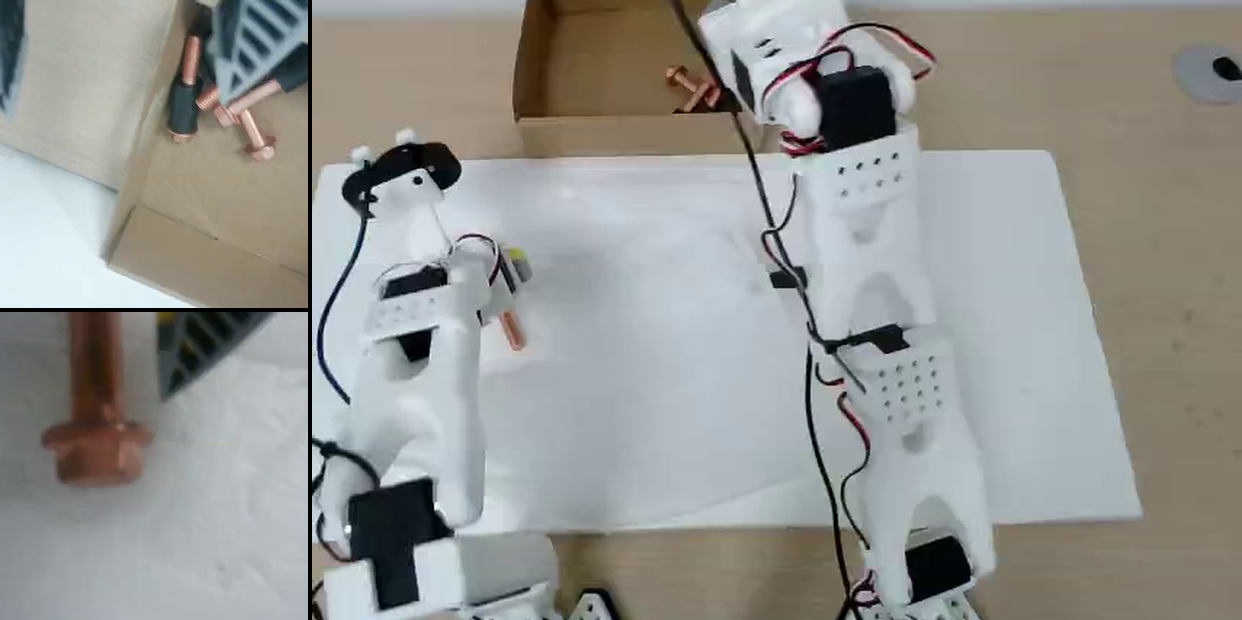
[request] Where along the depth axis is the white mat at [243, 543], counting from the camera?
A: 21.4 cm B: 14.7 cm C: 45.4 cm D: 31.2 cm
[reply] B
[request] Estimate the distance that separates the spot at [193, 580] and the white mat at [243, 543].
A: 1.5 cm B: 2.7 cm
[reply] B
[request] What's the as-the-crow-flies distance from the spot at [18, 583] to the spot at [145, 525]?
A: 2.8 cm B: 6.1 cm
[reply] B
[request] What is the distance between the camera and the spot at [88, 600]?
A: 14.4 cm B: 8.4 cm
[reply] A
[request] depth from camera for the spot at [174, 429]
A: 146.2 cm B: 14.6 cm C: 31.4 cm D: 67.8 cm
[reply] B
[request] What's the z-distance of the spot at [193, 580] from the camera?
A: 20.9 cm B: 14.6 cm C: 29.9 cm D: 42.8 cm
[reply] B
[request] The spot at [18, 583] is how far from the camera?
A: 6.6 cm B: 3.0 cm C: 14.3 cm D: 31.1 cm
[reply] C
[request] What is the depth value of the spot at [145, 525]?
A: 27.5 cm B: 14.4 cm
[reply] B
